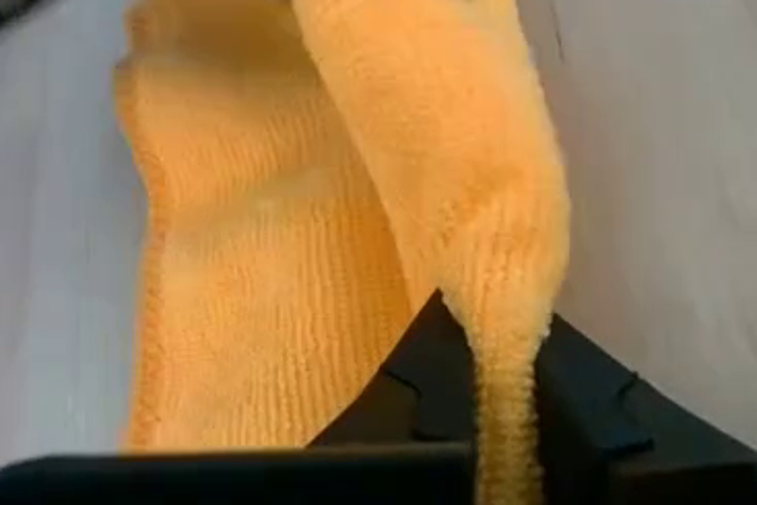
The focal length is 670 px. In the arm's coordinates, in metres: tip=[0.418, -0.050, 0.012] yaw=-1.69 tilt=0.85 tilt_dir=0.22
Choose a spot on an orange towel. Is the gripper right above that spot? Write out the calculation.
Orange towel: pixel (506, 349)
Going straight down, the gripper lands at: (523, 352)
Offset right in the picture ~ 0.007 m (as if seen from straight overhead; perspective puts the point's pixel left of the landing spot)
Offset up in the picture ~ -0.009 m
Picture right, in the arm's axes = (cos(yaw), sin(yaw)) = (cos(-1.69), sin(-1.69)) = (-0.119, -0.993)
Picture up, in the arm's axes = (-sin(yaw), cos(yaw)) = (0.993, -0.119)
Move = offset right * picture right + offset up * picture up = 0.007 * (-0.119, -0.993) + (-0.009) * (0.993, -0.119) = (-0.010, -0.006) m
New position = tip + move = (0.418, -0.050) + (-0.010, -0.006) = (0.408, -0.056) m
Distance to move = sqrt((-0.010)**2 + (-0.006)**2) = 0.012 m
Lined up (within 0.02 m)? 0.012 < 0.02, so yes
